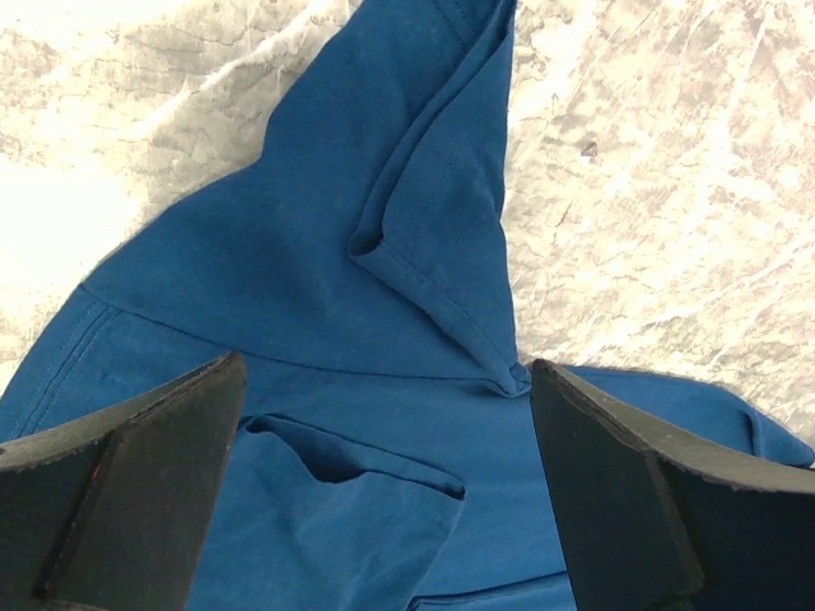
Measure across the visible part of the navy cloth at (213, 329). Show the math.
Actual span ≈ 20.1 cm
Endpoints: (34, 348), (510, 300)
Apparent span = √((510 - 34)² + (348 - 300)²) = 478 px
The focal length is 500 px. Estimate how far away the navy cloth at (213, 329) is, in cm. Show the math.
Depth = focal length × actual span / apparent span = 500 × 20.1 / 478 = 21.0 cm
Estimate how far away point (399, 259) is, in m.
0.210
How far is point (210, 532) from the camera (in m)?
0.251
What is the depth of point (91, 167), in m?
0.171
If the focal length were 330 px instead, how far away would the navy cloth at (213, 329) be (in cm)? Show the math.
Depth = focal length × actual span / apparent span = 330 × 20.1 / 478 = 13.9 cm
